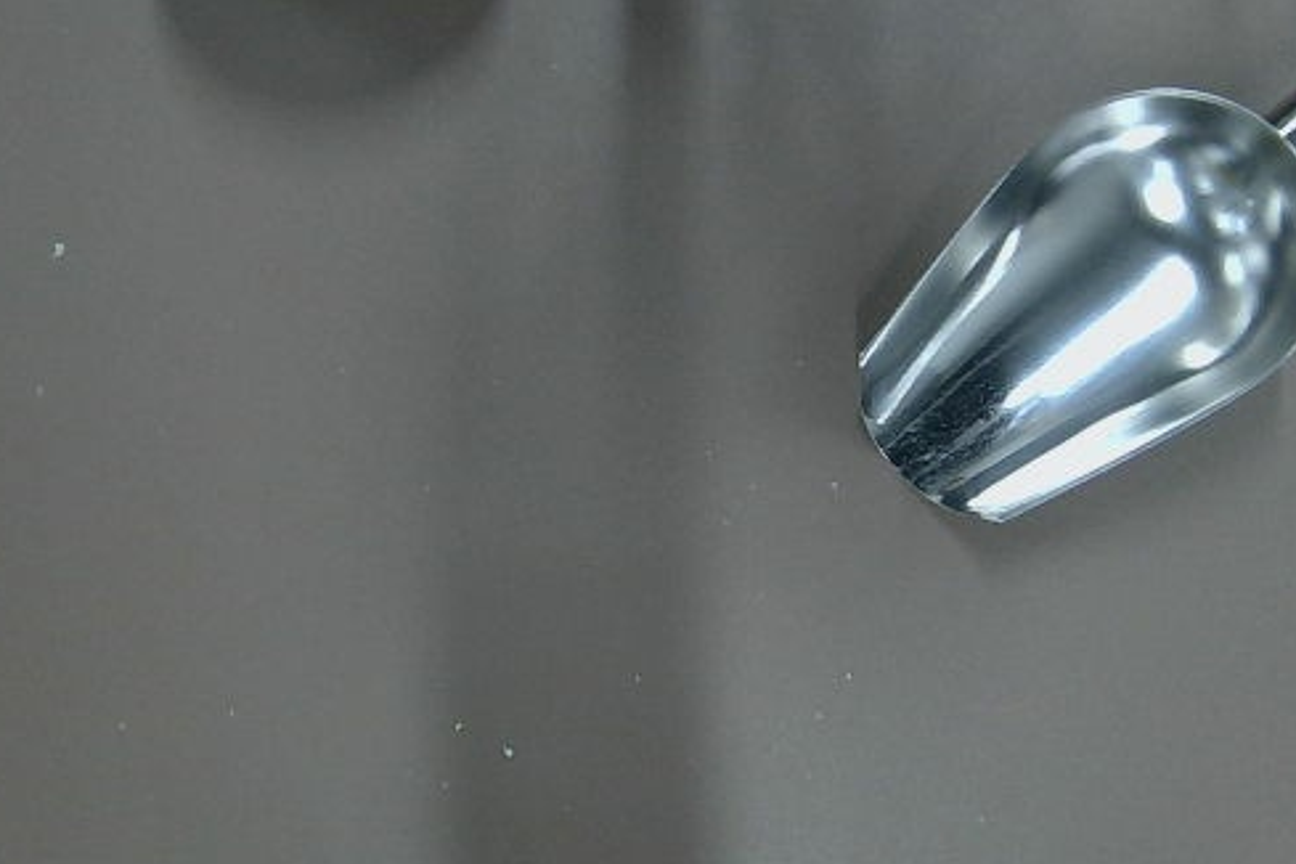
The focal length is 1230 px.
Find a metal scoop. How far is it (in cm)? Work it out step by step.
Position in the image: (1138, 274)
Edge pixels: (1130, 96), (1279, 362)
Size in the image = √((1279 - 1130)² + (362 - 96)²) = 305 px
Actual size ≈ 9.1 cm
Depth = focal length · actual size / size in the image = 1230 · 9.1 / 305 = 36.7 cm
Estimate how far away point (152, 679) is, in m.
0.438
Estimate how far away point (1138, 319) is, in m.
0.383
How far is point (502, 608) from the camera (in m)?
0.424
